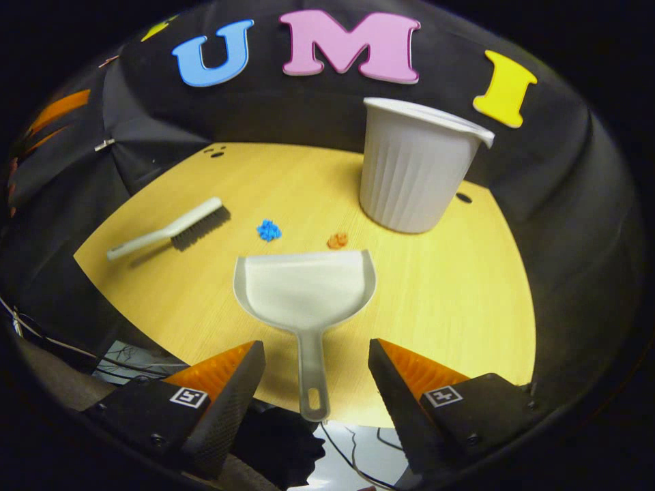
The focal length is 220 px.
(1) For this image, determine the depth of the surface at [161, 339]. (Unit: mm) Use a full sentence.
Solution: The surface at [161, 339] lies at roughly 241 mm from the camera.
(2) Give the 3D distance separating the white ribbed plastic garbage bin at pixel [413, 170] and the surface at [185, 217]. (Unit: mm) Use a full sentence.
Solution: The estimated distance from the surface at [185, 217] to the white ribbed plastic garbage bin at pixel [413, 170] is 417 mm.
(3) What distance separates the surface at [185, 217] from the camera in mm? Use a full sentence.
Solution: The camera depth at the surface at [185, 217] is 355 mm.
